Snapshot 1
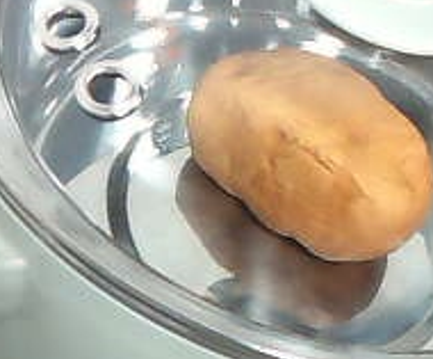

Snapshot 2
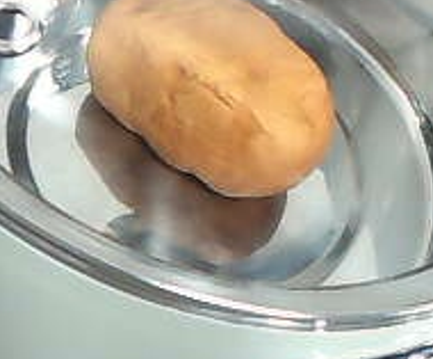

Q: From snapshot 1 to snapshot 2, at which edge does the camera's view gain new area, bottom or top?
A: Bottom.
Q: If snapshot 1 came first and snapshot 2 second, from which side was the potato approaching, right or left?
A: Right.
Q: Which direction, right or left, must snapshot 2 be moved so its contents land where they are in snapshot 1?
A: Right.
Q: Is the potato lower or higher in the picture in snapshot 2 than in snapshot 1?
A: Higher.
